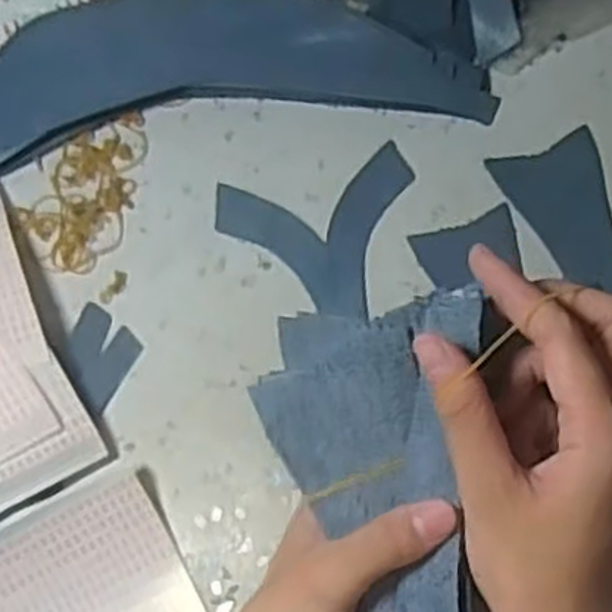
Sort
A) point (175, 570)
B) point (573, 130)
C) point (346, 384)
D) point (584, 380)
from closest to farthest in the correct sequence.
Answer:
point (584, 380), point (346, 384), point (175, 570), point (573, 130)

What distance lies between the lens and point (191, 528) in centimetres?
52.3

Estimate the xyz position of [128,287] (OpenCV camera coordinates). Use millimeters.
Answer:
(-101, -9, 580)

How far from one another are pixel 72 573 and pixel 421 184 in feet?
0.962

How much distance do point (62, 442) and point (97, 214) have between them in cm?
14.7

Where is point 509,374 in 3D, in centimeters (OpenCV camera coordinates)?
(7.1, 2.4, 33.0)

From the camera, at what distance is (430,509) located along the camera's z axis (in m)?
0.312

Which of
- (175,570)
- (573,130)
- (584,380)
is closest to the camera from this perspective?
(584,380)

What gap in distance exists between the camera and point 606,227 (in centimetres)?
55.4

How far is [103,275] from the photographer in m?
0.582

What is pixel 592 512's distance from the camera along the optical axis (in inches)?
11.22

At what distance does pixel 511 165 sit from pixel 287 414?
300mm

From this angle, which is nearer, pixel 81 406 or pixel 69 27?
pixel 81 406

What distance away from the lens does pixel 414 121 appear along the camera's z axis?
0.598 metres

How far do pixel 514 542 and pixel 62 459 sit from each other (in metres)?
0.298

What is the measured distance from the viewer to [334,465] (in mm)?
335

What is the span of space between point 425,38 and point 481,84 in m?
0.045

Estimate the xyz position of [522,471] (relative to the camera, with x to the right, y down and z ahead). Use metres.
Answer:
(0.070, 0.053, 0.301)

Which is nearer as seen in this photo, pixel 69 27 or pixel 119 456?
pixel 119 456

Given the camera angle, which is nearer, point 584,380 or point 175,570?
point 584,380

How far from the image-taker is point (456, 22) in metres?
0.600

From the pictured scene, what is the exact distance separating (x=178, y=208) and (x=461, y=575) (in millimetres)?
347

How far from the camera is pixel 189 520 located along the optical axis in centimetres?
52.6
